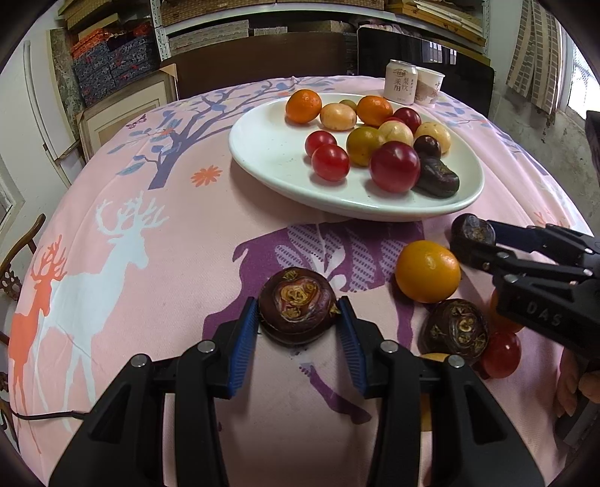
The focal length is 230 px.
Depth reading at the paper cup seen at (x=429, y=88) (centimeters)?
approximately 32.8cm
Judging by depth only, is the dark purple fruit seen at (x=298, y=305) nearer to the viewer than the white plate seen at (x=263, y=150)? Reply YES or NO.
YES
Compute the norm of the vector from the orange citrus seen at (x=428, y=272) to the paper cup seen at (x=429, y=88). I need it in centimeters.
approximately 44.9cm
Give the depth of the point at (x=372, y=287) relative to the camera. I need it in centimeters.
approximately 13.4cm
What's the distance to the point at (x=410, y=209) from the camera position (centimeters)?
approximately 12.0cm
Work out how far the point at (x=299, y=190) is from the can seen at (x=400, y=81). I need it in centimeters.
approximately 39.1cm
